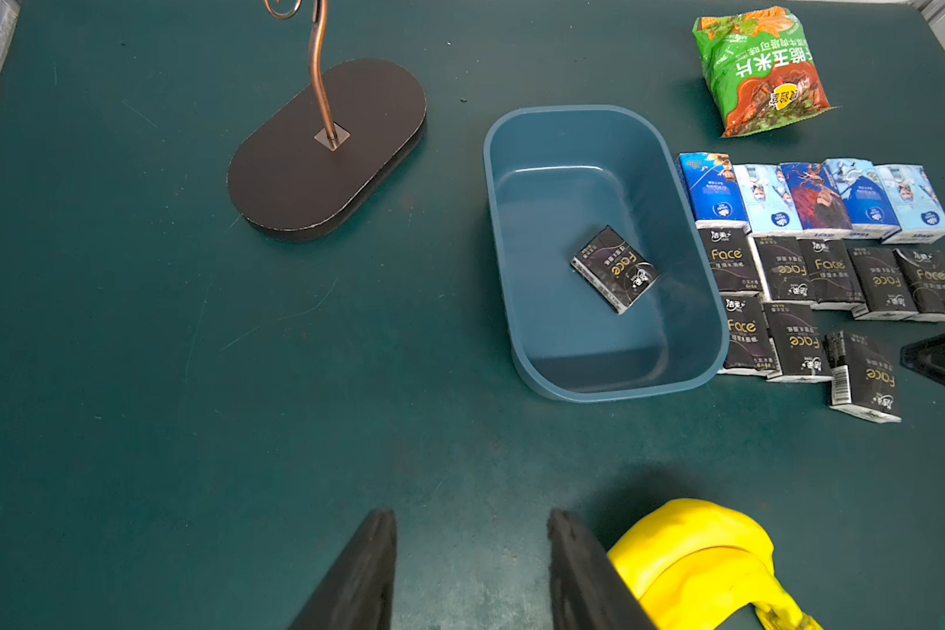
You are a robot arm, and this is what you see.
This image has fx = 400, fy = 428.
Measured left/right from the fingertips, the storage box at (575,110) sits 8.9 centimeters right.
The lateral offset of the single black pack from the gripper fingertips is 32.4 centimeters right.
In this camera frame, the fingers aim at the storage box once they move up.
